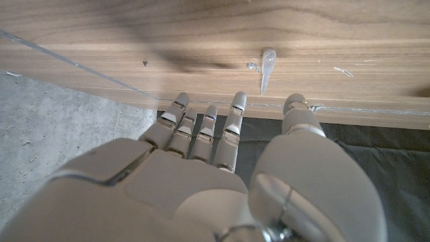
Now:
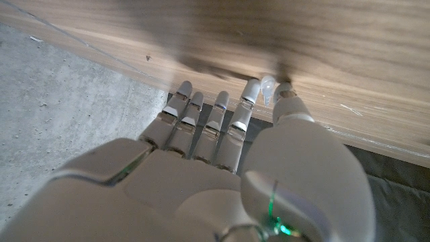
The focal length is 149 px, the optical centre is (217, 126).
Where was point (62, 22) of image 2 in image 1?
[54, 39]
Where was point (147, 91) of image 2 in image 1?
[135, 112]
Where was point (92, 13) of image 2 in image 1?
[94, 15]
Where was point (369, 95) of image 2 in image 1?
[361, 46]
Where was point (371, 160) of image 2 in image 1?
[359, 132]
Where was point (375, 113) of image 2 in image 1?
[365, 68]
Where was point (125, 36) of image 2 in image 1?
[124, 39]
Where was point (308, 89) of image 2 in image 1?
[306, 56]
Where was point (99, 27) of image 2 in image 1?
[97, 35]
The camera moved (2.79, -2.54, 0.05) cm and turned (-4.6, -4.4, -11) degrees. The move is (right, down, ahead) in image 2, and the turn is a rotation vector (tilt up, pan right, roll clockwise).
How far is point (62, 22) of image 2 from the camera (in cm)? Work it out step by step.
Same point in image 1: (54, 39)
Lens distortion: small, but non-square pixels can throw off triangulation
Depth: about 16.6 cm
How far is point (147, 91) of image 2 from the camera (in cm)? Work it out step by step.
Same point in image 1: (135, 112)
Lens distortion: small
Corrected for the turn = (135, 112) rotated by (4.6, 4.4, 11) degrees = (153, 87)
Shift in x = 153 - 147 = 6 px, too small to triangulate
Depth: about 67.1 cm
